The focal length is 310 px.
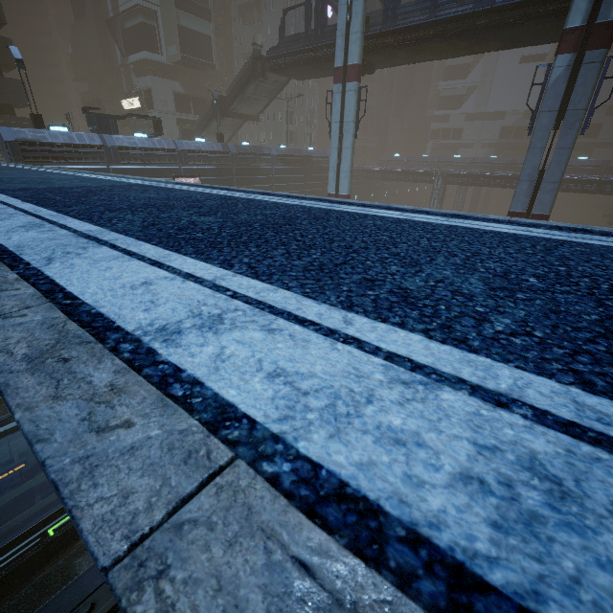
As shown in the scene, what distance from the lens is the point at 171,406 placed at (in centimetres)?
81

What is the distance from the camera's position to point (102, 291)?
159 cm

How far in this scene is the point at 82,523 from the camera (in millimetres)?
554

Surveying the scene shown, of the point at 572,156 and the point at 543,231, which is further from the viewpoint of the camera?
the point at 572,156

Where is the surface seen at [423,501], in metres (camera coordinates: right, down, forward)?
(0.25, 0.42, 0.66)

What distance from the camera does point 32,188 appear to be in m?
5.84

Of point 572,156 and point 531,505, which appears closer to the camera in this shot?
point 531,505

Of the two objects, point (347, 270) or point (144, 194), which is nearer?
point (347, 270)

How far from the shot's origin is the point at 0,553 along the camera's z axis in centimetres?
910

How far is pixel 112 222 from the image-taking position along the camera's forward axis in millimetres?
3104

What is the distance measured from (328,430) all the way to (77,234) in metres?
2.87

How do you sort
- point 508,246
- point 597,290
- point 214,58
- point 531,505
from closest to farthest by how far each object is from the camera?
point 531,505 < point 597,290 < point 508,246 < point 214,58

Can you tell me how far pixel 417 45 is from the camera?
69.9 feet

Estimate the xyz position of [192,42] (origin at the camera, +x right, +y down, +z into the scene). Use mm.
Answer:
(-15346, -35379, 41094)

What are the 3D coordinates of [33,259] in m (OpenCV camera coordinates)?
(-1.85, -0.32, 2.07)

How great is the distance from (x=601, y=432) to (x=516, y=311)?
76cm

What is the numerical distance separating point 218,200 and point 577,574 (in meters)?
5.27

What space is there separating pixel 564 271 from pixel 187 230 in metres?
3.01

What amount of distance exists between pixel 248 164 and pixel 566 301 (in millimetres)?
37731

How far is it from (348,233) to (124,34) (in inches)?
2305

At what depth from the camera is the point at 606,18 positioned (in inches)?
582

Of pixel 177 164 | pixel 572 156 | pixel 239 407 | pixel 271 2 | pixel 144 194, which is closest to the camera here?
pixel 239 407

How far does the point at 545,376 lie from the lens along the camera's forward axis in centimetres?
101
